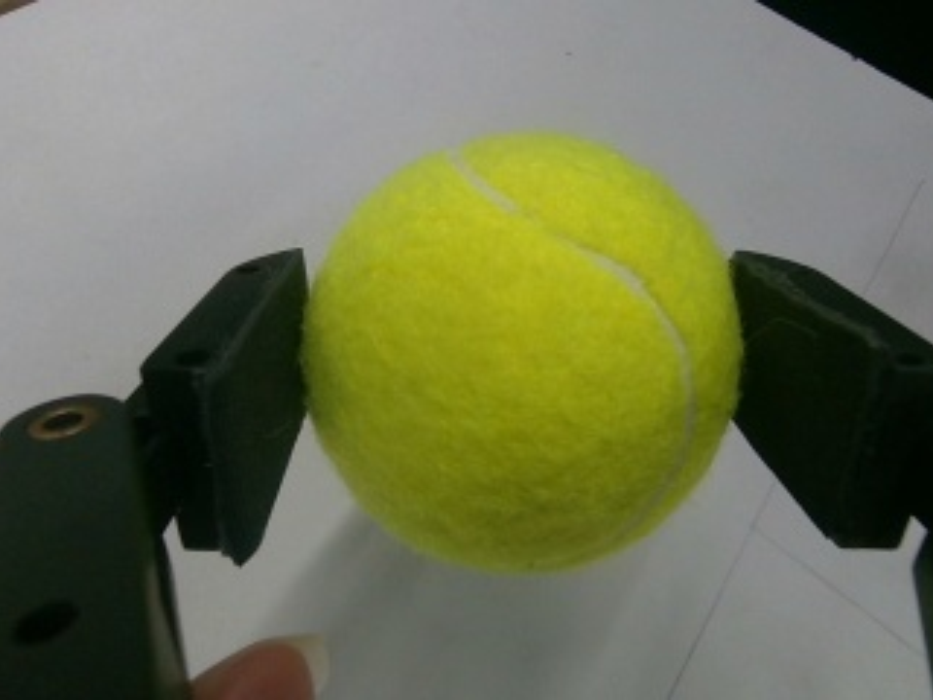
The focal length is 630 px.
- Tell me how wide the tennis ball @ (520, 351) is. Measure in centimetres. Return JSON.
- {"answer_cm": 6.7}
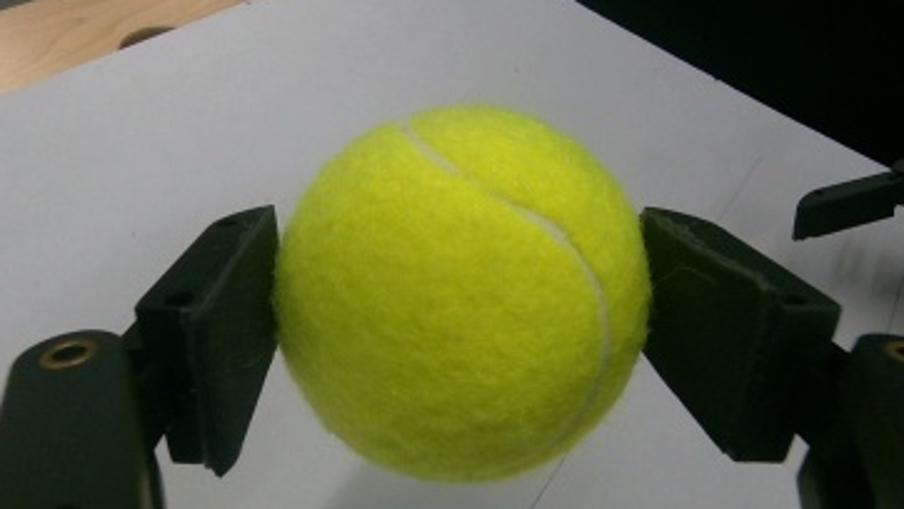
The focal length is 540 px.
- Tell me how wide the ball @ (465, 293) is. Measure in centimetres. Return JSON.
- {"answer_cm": 6.5}
